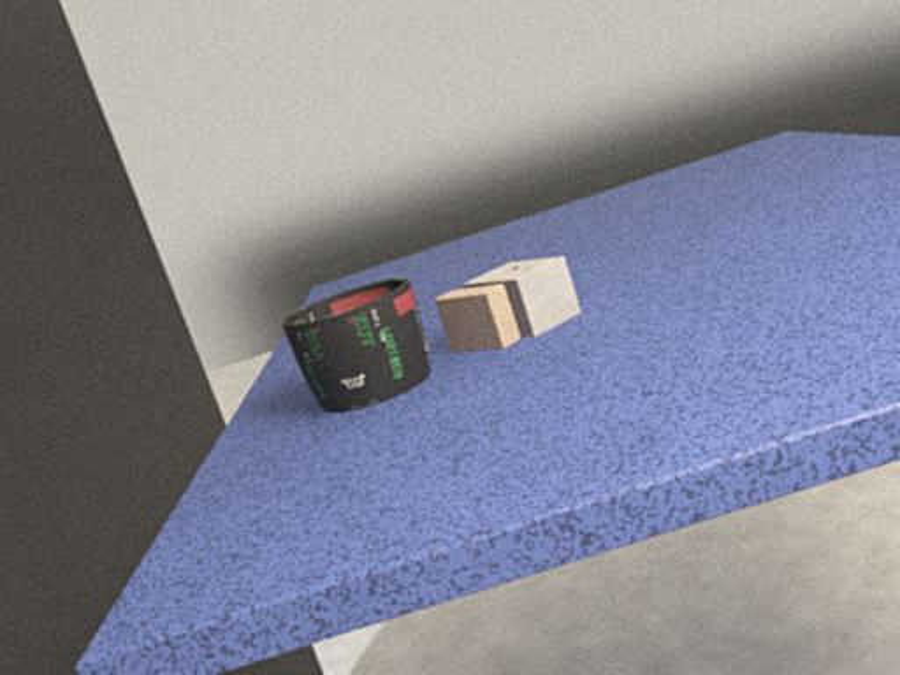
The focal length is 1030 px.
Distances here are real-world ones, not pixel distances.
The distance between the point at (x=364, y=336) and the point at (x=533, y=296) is 6.2 inches.
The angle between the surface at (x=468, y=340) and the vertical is 0 degrees.
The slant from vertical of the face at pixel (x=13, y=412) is 0 degrees.
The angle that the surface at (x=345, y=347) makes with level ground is 87 degrees.
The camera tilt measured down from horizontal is 12 degrees.
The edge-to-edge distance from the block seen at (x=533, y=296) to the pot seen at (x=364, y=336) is 2.5 inches.
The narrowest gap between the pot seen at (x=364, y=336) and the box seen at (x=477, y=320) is 1.0 inches.
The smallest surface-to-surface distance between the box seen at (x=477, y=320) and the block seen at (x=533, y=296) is 0.2 inches.
